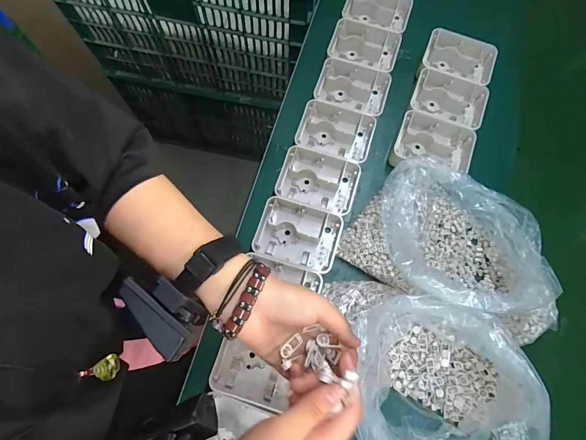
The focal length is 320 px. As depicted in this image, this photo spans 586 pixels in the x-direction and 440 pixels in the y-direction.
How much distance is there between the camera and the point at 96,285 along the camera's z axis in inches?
9.20

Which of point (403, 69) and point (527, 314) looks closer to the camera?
point (527, 314)

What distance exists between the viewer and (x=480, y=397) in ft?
1.490

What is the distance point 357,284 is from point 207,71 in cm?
77.4

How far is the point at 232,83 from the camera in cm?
96.5

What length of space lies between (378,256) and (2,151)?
438 millimetres

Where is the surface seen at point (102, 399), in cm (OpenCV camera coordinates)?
(-14.7, 13.8, 25.1)

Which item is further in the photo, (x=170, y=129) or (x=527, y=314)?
(x=170, y=129)

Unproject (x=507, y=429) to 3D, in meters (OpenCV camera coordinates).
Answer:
(0.237, 0.230, 0.358)

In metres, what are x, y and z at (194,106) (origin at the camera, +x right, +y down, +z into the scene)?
(-0.334, -0.384, 1.097)

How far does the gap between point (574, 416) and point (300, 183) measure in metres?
0.556

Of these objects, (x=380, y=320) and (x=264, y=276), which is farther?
(x=380, y=320)

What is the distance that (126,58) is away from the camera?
3.140ft

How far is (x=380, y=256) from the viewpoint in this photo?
49.3cm

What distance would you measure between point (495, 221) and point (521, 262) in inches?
2.77

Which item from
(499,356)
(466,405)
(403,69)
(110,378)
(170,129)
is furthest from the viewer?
(170,129)

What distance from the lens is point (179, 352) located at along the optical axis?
248 millimetres

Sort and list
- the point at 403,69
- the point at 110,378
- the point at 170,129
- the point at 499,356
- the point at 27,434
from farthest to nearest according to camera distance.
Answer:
the point at 170,129 → the point at 403,69 → the point at 499,356 → the point at 110,378 → the point at 27,434

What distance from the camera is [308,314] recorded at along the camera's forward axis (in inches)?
10.49

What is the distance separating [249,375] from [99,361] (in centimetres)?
26.7

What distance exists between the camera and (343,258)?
1.704ft

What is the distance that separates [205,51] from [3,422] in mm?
896

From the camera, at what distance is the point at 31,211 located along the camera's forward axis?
0.644 feet
